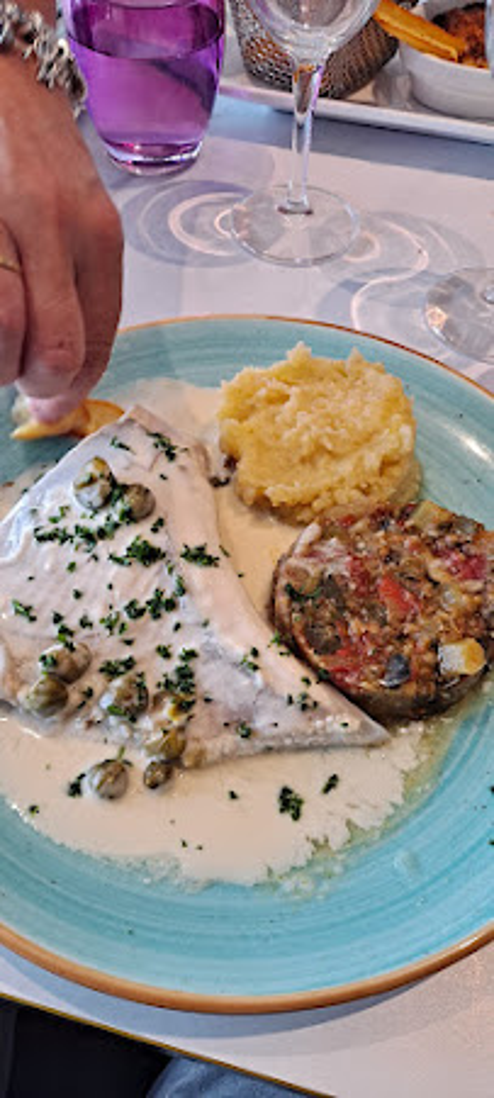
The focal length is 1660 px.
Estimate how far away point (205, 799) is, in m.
0.591
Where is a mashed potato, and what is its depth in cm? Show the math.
Pixel: (320, 437)
Edges: (220, 419), (412, 449)
Apparent size = sqrt((412 - 220)^2 + (449 - 419)^2) = 194 px
Physical size: about 8.0 cm
Distance = focal length * physical size / apparent size = 1660 * 8.0 / 194 = 68.5 cm
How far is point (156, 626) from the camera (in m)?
0.622
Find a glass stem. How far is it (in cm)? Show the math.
Pixel: (302, 137)
Edges: (295, 213), (307, 66)
Apparent size = sqrt((307 - 295)^2 + (213 - 66)^2) = 147 px
Physical size: about 7.0 cm
Distance = focal length * physical size / apparent size = 1660 * 7.0 / 147 = 79.0 cm
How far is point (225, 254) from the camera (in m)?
0.837
